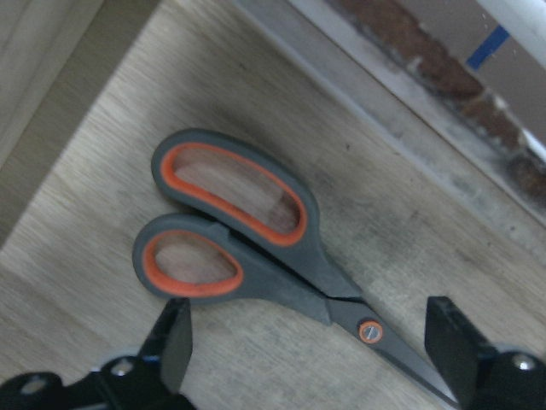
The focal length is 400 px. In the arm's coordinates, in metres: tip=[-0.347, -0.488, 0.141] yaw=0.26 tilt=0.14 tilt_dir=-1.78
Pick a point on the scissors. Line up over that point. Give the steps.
Scissors: at (294, 280)
Where the gripper would land: (308, 284)
Gap right in the picture ≈ -0.006 m
Gap up in the picture ≈ 0.002 m
Picture right, in the arm's axes = (cos(yaw), sin(yaw)) = (cos(0.26), sin(0.26)) = (0.966, 0.257)
Picture up, in the arm's axes = (-sin(yaw), cos(yaw)) = (-0.257, 0.966)
Move = gap right × picture right + gap up × picture up = -0.006 × (0.966, 0.257) + 0.002 × (-0.257, 0.966) = (-0.006, 0.000) m
New position = tip + move = (-0.347, -0.488) + (-0.006, 0.000) = (-0.353, -0.488) m
Distance to move = √((-0.006)² + 0.000²) = 0.006 m
Lined up before moving (within 0.02 m)? 0.006 < 0.02, so yes
